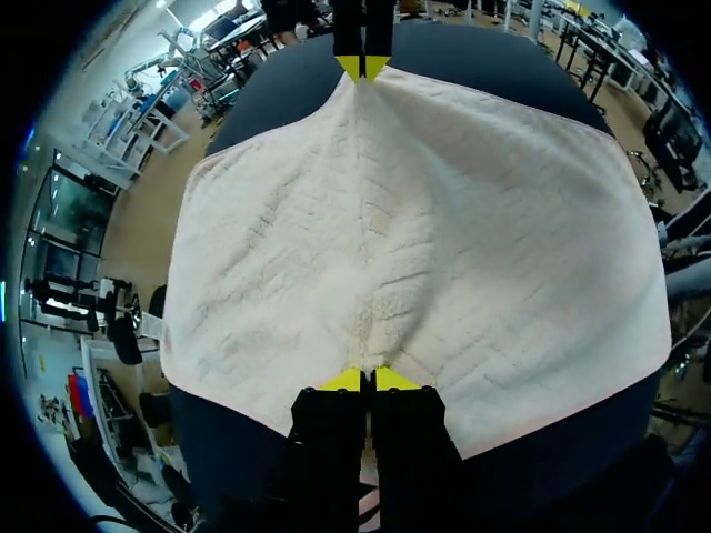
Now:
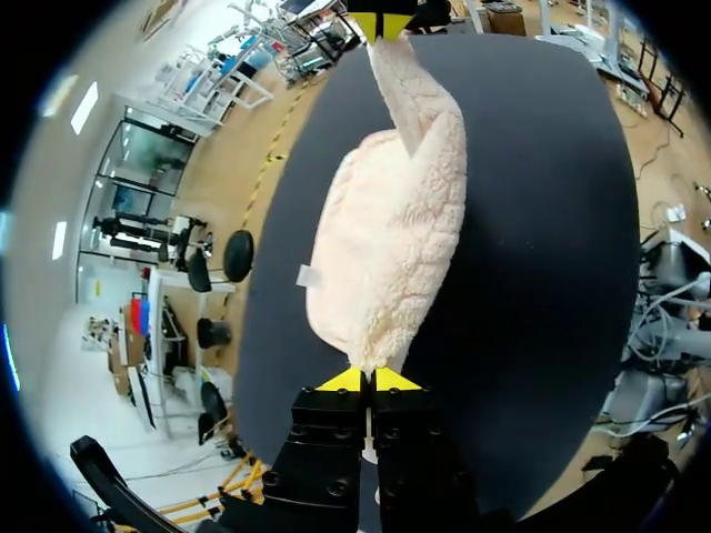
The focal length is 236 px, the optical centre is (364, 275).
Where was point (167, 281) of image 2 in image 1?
[97, 353]
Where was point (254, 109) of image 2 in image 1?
[171, 153]
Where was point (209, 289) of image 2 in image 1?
[140, 359]
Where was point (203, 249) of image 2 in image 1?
[131, 314]
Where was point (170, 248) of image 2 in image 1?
[99, 314]
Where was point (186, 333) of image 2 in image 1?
[133, 410]
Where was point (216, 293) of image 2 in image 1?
[150, 363]
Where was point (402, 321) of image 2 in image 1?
moved
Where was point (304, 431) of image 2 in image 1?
on the gripper
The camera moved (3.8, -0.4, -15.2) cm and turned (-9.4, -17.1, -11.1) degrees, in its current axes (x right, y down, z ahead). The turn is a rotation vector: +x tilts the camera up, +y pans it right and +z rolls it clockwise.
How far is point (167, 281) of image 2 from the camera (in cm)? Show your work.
Same point in image 1: (97, 353)
Lens distortion: too large to triangulate
Estimated depth ~ 114.5 cm
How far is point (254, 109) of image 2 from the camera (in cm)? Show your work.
Same point in image 1: (171, 153)
Lens distortion: too large to triangulate
Estimated depth ~ 210.8 cm
